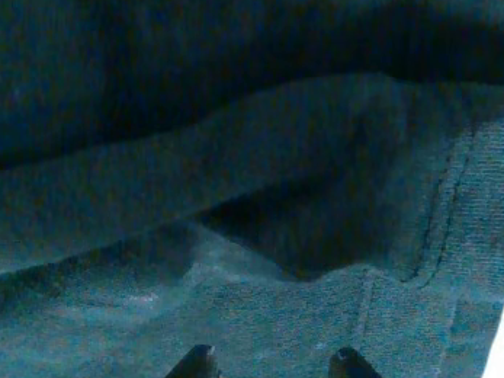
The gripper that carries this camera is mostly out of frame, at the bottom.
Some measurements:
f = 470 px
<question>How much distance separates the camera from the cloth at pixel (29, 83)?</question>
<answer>115 mm</answer>
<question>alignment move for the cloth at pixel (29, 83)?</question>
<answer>59 mm left / 49 mm up</answer>
